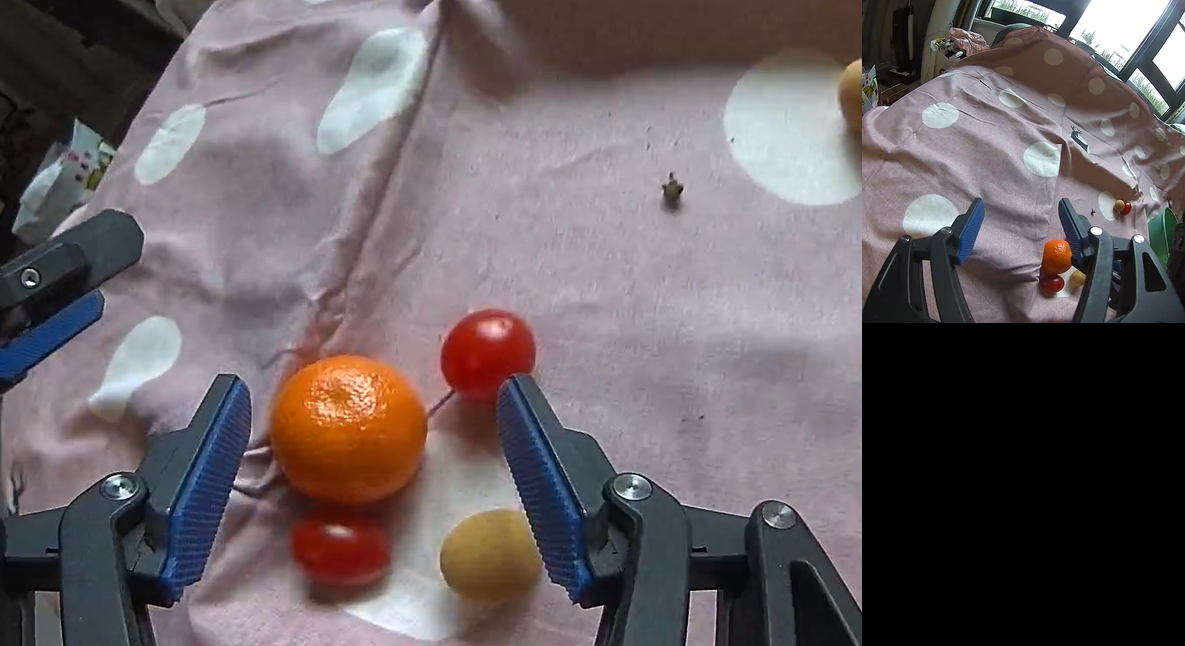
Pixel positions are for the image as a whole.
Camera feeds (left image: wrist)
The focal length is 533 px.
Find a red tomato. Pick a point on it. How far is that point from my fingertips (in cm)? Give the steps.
Where the fingertips would meet: at (379, 394), depth ~ 12.9 cm
Red tomato: at (488, 351), depth ~ 14.3 cm
Forward = object depth - fingertip depth = 14.3 - 12.9 = 1.4 cm
Right of the fingertips ~ 3.0 cm
Down from the fingertips ~ -0.8 cm
Straight-line distance = sqrt(forward**2 + right**2 + down**2) = sqrt(1.4**2 + 3.0**2 + (-0.8)**2) = 3.4 cm
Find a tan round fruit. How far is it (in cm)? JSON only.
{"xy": [490, 552], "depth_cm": 11.2}
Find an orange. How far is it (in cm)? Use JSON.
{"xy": [349, 426], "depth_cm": 13.4}
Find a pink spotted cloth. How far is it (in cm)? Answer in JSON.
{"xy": [591, 259], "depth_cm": 16.2}
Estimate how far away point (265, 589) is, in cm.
14.0
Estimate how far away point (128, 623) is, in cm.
4.9
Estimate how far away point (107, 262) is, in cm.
13.3
